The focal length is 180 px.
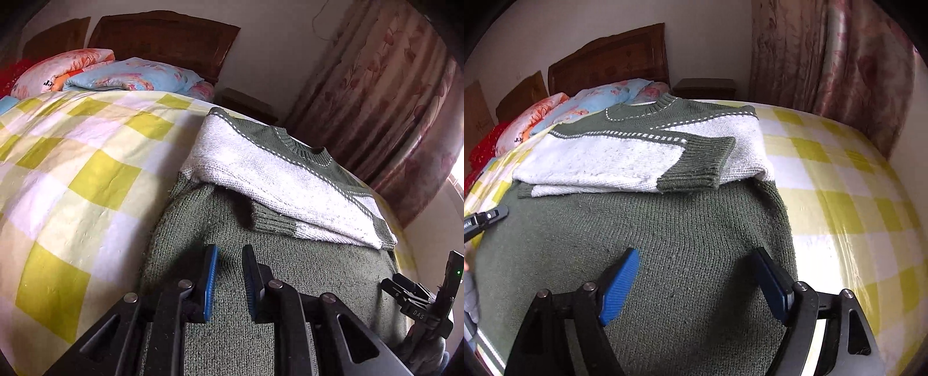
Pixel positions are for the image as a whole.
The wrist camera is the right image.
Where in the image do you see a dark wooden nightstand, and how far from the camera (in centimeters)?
(705, 88), 114.6 centimeters

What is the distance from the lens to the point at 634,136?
21.0cm

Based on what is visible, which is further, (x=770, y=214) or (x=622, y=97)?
(x=622, y=97)

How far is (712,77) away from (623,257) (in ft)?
5.54

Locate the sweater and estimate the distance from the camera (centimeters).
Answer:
[643, 150], 18.7 centimeters

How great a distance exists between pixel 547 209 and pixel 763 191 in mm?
238

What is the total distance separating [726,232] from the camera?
13.4cm

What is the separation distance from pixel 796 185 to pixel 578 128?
0.40 meters

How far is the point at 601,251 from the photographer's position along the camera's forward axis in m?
0.13

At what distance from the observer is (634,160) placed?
17.5 cm

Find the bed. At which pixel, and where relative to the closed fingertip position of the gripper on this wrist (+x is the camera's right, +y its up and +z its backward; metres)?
[840,179], offset (0.200, 0.067, -0.054)

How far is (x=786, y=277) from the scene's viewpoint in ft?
0.26

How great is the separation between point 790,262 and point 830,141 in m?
0.28

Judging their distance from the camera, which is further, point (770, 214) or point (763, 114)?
point (763, 114)

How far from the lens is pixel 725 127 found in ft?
0.69

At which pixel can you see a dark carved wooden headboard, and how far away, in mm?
(614, 64), 1142 mm

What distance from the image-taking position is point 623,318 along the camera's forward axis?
0.10 meters

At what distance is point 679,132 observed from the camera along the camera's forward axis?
0.21m

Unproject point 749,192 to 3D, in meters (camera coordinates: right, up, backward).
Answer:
(0.048, 0.008, -0.156)

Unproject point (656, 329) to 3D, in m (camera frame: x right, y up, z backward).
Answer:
(-0.025, -0.082, -0.090)

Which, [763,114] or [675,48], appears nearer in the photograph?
[763,114]
